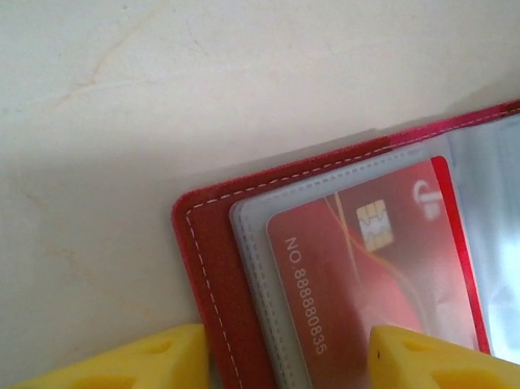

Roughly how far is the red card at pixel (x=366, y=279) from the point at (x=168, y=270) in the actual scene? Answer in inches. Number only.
1.8
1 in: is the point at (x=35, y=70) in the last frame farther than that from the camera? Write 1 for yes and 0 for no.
1
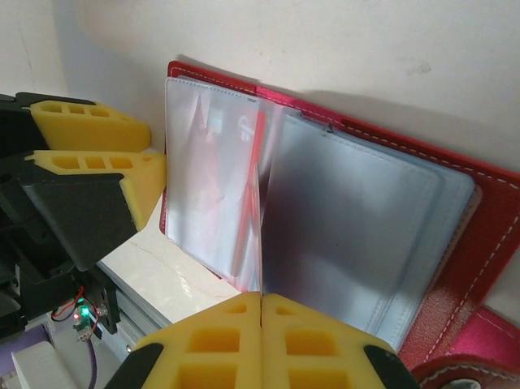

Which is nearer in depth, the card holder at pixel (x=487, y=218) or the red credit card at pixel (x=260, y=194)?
card holder
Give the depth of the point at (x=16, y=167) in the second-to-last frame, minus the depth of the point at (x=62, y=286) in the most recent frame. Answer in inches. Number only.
-11.0
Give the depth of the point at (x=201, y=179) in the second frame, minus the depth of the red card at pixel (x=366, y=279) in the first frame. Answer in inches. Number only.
2.6
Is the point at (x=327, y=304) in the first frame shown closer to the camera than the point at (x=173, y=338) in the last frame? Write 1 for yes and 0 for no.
0
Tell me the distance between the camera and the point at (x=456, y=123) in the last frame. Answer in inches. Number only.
3.4
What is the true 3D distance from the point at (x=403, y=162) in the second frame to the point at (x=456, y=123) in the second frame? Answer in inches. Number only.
0.7
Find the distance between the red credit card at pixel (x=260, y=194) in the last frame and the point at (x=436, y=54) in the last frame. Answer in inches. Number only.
3.0
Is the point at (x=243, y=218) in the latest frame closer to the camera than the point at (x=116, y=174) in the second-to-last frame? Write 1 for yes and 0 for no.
0
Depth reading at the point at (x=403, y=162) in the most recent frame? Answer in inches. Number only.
3.5
